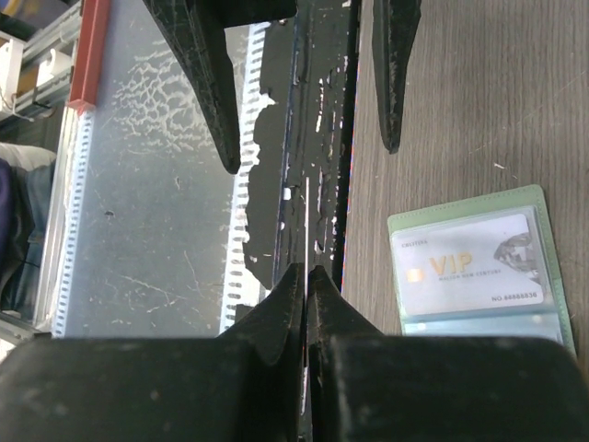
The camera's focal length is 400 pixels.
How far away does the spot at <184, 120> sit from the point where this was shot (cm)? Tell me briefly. Relative to the camera, the spot at <184, 120> sits at a depth of 48.2 centimetres.
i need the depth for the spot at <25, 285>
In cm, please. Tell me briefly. From the lens, the spot at <25, 285> is about 86.1 centimetres away.
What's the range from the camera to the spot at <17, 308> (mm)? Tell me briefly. The distance between the lens and the spot at <17, 308> is 859 millimetres.
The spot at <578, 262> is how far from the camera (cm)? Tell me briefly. The spot at <578, 262> is at a depth of 22.1 centimetres.
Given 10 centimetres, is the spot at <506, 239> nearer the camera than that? No.
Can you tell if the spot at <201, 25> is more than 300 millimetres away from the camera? No.
